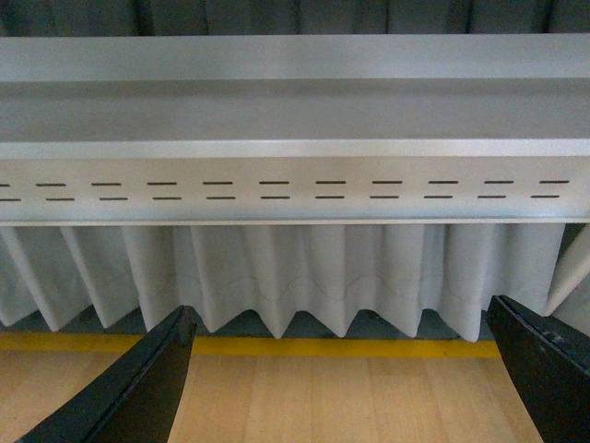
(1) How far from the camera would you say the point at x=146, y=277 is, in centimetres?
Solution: About 69.1 centimetres.
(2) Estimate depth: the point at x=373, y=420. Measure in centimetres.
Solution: About 68.7 centimetres.
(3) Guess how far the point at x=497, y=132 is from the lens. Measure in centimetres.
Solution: About 42.8 centimetres.
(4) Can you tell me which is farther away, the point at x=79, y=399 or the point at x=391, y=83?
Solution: The point at x=391, y=83.
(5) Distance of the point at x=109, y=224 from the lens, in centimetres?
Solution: About 63.8 centimetres.
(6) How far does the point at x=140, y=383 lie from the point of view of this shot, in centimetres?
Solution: About 7.2 centimetres.
